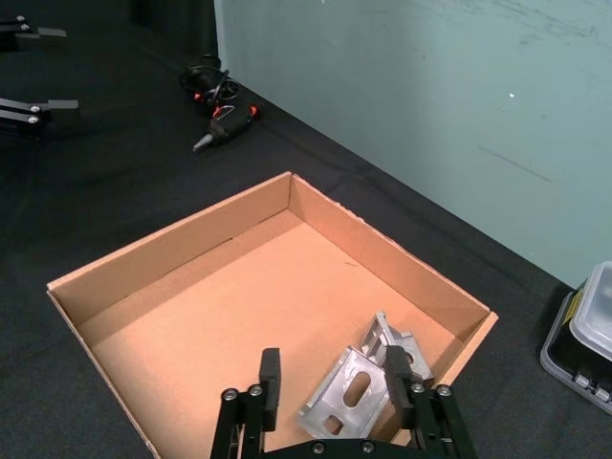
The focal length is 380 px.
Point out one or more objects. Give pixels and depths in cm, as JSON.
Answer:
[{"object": "box", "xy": [173, 251], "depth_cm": 27.6}]

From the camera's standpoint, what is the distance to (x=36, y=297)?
0.256 meters

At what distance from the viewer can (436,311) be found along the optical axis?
282 millimetres

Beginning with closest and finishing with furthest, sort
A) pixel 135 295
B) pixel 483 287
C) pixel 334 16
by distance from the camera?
pixel 135 295 < pixel 483 287 < pixel 334 16

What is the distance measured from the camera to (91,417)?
0.678 feet

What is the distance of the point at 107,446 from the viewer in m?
0.198

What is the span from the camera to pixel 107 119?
0.436 meters

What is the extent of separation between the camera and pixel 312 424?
8.18 inches

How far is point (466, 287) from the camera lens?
31.7 centimetres

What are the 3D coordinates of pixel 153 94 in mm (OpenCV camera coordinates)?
(-200, -180, 494)

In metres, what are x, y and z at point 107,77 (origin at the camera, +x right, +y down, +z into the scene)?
(-0.271, -0.209, 0.512)

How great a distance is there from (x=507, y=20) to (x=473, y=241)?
35.3 cm

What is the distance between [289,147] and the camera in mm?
440

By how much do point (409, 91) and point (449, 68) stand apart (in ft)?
0.272

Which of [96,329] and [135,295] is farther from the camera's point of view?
[135,295]

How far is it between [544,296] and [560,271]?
0.347 m

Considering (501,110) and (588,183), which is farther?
(501,110)

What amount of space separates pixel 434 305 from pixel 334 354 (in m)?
0.087
